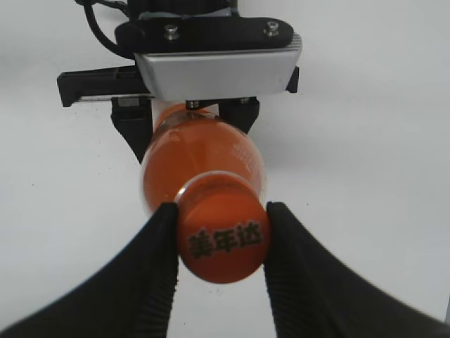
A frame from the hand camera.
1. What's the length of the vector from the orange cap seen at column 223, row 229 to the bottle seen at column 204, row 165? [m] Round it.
0.04 m
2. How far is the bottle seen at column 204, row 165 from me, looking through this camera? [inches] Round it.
5 in
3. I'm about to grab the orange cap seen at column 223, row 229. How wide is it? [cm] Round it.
3 cm
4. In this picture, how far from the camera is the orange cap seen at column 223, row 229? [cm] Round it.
10 cm
